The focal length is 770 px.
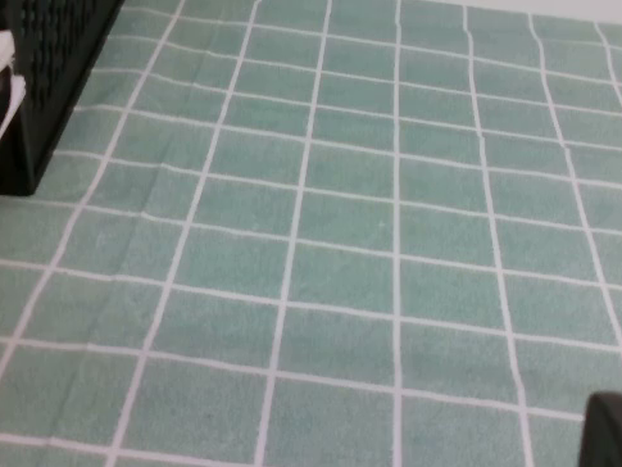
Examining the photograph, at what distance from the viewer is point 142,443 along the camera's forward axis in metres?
0.264

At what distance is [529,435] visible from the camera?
0.289 meters

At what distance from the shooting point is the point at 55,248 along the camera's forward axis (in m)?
0.325

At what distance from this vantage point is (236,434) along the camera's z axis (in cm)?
27.2

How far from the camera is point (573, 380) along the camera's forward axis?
0.312m

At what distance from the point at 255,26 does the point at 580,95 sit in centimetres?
20.6

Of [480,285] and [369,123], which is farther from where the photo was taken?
[369,123]

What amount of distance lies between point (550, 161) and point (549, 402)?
6.47 inches

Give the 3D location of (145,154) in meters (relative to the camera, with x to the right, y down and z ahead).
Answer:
(-0.081, -0.039, 0.381)

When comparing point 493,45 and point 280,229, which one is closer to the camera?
point 280,229

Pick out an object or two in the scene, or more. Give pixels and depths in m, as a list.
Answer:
- holder [66, 5]: 0.368 m

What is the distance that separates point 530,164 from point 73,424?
270mm

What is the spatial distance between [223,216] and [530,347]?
0.146 meters

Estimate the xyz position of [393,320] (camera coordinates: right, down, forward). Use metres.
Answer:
(0.034, 0.036, 0.322)

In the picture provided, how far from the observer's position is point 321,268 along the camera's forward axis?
339 mm

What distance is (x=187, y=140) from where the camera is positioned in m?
0.395

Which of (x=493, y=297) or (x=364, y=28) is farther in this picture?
(x=364, y=28)

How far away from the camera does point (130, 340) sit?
0.967 feet
